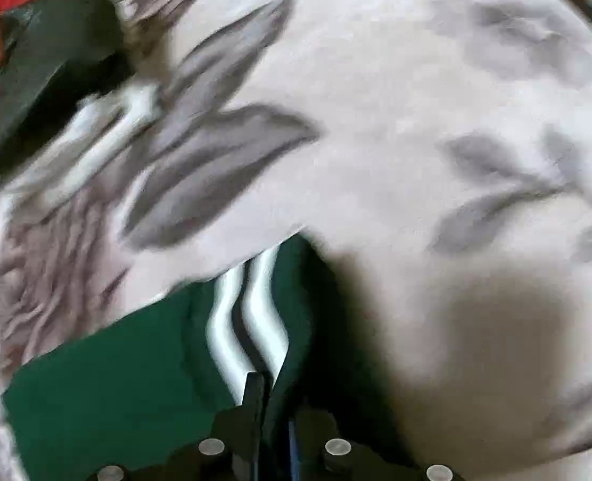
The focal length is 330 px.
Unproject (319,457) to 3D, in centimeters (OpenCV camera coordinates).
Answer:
(0.7, 5.3, 6.8)

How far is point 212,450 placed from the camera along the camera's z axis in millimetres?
67

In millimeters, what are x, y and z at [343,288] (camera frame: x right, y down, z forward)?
(27, 26, 180)

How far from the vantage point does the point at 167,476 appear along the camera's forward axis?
0.056 metres

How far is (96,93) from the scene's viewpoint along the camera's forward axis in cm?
25.9

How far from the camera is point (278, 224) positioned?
0.685 feet

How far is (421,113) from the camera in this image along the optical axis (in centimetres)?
19.0

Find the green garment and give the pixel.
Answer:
[106,393]

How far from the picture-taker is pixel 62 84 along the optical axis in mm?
237

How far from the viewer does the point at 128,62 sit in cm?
27.4

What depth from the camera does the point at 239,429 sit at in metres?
0.079
